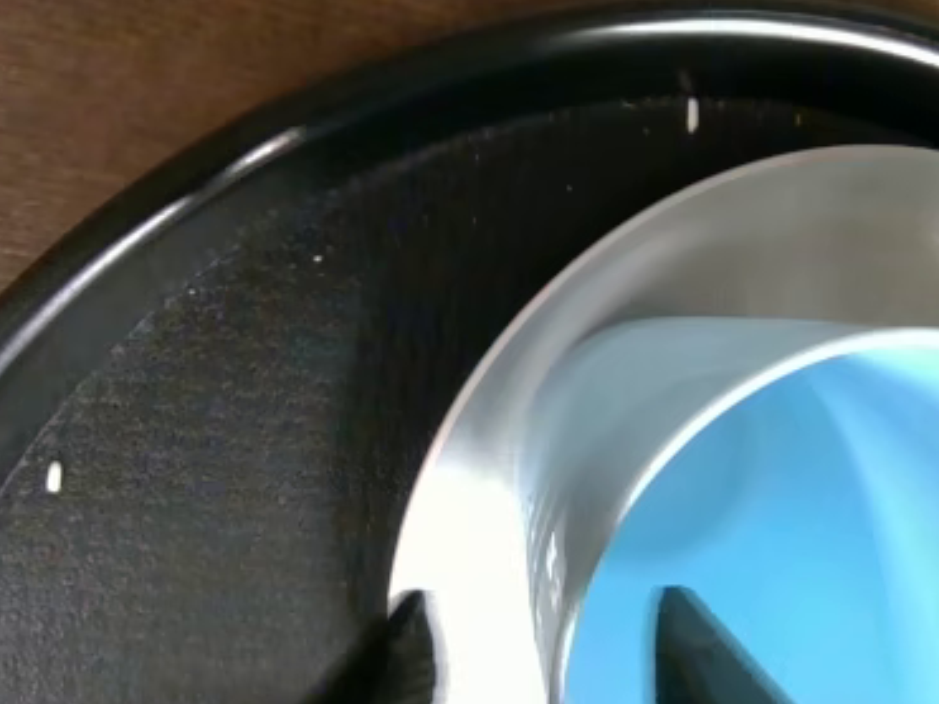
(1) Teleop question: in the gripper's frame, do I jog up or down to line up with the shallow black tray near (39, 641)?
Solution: Move down.
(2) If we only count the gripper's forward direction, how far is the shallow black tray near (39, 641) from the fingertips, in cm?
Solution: Estimated 4.4 cm.
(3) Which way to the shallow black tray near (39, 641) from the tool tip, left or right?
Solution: Hmm, left.
